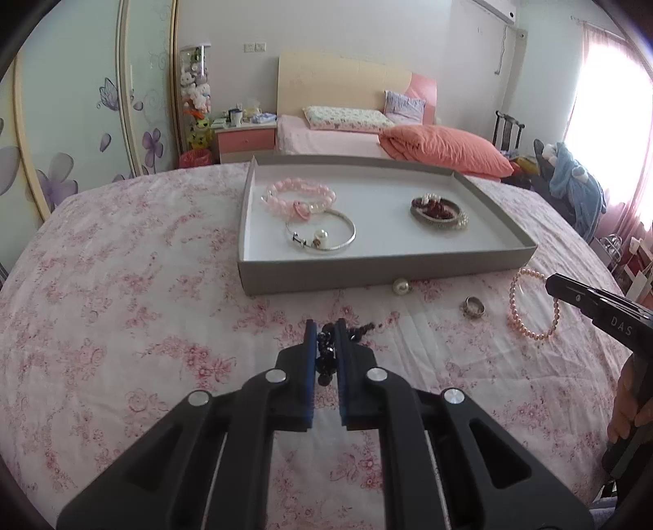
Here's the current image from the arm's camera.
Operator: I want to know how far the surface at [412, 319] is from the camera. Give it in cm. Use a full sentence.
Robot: The distance between the lens and the surface at [412, 319] is 18.1 cm.
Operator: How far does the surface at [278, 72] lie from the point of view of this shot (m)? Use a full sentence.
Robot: Relative to the camera, the surface at [278, 72] sits at a depth of 1.511 m.
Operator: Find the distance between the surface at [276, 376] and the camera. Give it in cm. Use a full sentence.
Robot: Relative to the camera, the surface at [276, 376] sits at a depth of 7.2 cm.
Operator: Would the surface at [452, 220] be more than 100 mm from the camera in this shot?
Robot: Yep.
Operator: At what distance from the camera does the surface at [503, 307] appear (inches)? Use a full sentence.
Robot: Seen from the camera, the surface at [503, 307] lies at a depth of 7.7 in.
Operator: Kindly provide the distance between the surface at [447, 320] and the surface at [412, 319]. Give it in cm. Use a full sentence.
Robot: The surface at [412, 319] lies at a distance from the surface at [447, 320] of about 3.2 cm.
